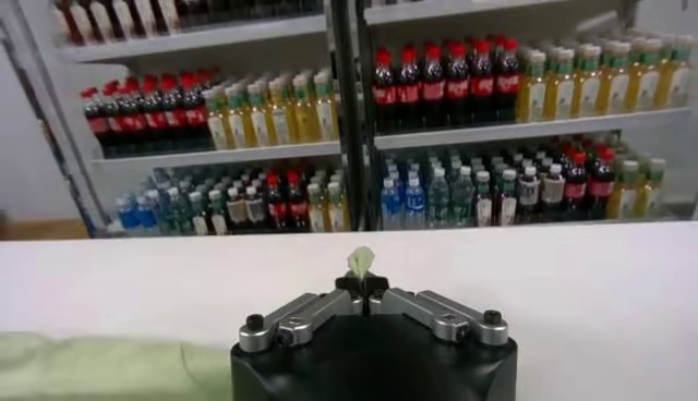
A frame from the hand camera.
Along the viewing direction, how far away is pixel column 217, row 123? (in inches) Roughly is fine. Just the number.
46
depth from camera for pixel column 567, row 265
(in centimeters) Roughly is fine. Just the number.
35
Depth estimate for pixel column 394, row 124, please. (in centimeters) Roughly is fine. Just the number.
112
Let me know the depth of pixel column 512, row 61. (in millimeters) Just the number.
1013
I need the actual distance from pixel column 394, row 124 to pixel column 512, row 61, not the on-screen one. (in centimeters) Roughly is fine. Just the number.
37
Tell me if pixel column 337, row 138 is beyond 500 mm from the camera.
yes
